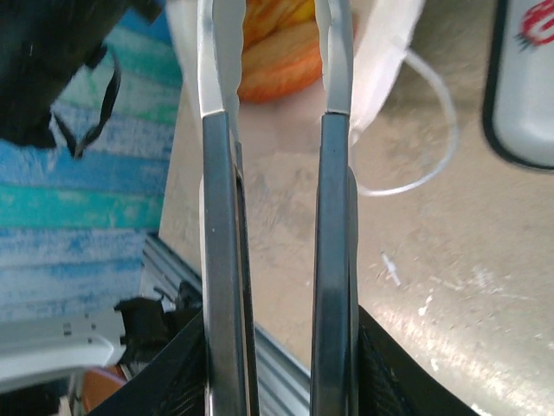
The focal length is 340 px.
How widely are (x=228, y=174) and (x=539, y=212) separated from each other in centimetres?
24.8

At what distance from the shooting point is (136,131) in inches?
27.99

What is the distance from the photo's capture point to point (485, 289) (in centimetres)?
25.6

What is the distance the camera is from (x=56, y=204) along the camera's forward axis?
65.4 centimetres

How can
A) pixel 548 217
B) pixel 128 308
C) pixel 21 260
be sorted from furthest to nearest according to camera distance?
pixel 21 260 > pixel 128 308 > pixel 548 217

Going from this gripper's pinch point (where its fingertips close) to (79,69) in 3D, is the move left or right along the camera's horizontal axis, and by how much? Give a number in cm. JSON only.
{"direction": "left", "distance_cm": 12.1}

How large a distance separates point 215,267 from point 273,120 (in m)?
0.28

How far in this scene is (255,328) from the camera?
46.6 cm

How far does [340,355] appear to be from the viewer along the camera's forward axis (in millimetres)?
73

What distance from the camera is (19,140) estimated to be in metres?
0.21

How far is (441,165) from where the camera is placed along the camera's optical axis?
28.7 centimetres

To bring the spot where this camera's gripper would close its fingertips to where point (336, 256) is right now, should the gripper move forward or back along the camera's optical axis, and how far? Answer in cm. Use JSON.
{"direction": "back", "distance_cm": 1.8}

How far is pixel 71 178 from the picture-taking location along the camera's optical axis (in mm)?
658

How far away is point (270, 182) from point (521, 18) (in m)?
0.30

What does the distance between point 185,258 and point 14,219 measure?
32.1cm

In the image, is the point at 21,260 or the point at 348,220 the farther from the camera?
the point at 21,260

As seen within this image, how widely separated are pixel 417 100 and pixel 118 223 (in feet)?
2.16

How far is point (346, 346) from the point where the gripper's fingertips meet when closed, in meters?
0.03

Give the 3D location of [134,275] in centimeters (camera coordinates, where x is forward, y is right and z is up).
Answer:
(79.8, -33.7, -16.3)

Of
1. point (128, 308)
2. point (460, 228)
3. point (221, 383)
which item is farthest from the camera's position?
point (128, 308)

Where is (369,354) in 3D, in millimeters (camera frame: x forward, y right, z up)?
(70, 19, -31)

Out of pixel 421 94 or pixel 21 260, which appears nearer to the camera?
pixel 421 94

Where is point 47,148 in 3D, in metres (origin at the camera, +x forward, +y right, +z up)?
(0.228, -0.156, 0.039)

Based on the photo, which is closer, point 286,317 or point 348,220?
point 348,220

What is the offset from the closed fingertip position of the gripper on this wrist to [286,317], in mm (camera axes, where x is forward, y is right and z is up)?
(325, 11, -106)

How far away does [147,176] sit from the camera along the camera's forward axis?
0.75 meters

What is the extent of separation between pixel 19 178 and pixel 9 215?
0.07 metres
